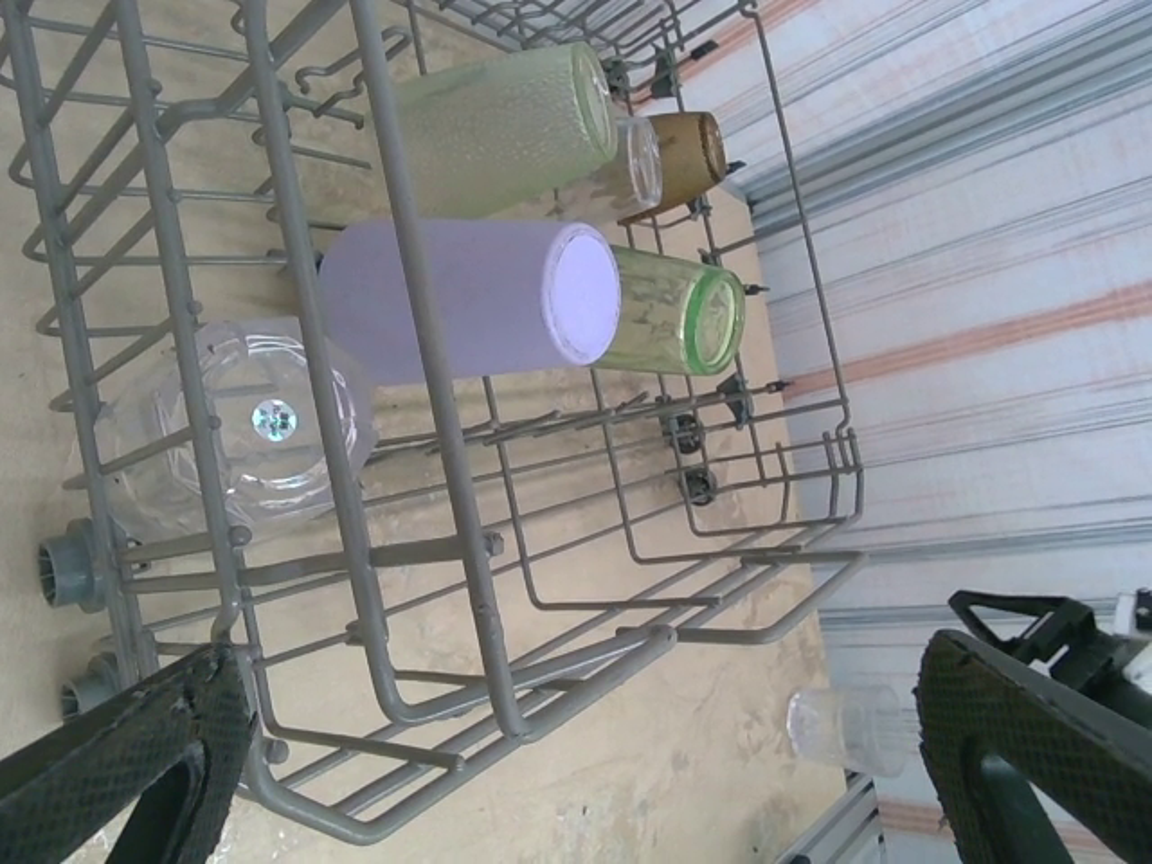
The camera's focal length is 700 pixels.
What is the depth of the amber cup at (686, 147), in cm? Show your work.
Actual size ≈ 6.9 cm
Endpoints: (670, 210), (697, 111)
Size in pixels = √((697 - 670)² + (210 - 111)²) = 103 px
Distance = focal length · actual size / size in pixels = 700 · 6.9 / 103 = 46.9 cm
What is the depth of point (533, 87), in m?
0.331
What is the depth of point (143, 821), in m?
0.082
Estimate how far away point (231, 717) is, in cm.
9.0
